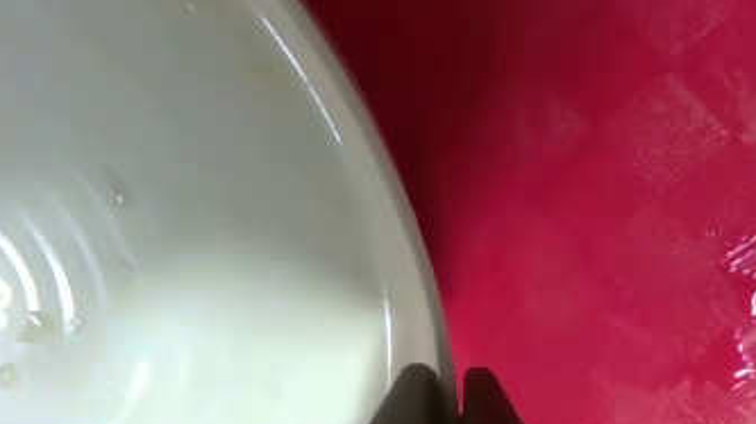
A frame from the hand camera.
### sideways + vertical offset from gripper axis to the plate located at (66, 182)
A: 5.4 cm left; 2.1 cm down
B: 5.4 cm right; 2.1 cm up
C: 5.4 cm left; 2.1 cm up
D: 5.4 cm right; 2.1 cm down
C

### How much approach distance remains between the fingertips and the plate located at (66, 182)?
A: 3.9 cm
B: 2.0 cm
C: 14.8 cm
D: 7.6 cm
B

